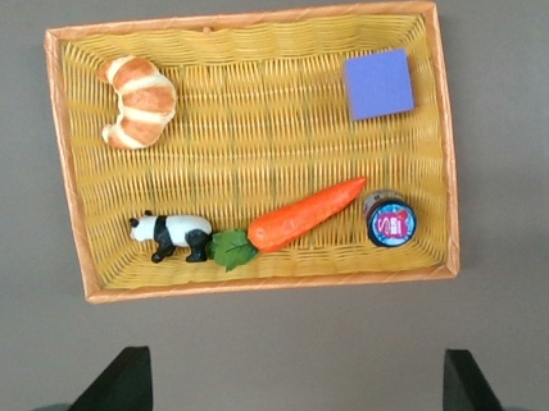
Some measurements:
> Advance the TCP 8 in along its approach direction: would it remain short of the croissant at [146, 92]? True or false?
True
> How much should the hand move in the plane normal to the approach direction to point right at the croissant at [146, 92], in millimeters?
Left 175 mm, up 132 mm
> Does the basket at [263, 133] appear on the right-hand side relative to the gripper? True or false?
False
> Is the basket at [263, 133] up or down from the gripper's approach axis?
Up
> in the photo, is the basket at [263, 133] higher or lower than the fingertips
Higher
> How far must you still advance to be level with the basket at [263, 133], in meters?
0.402 m
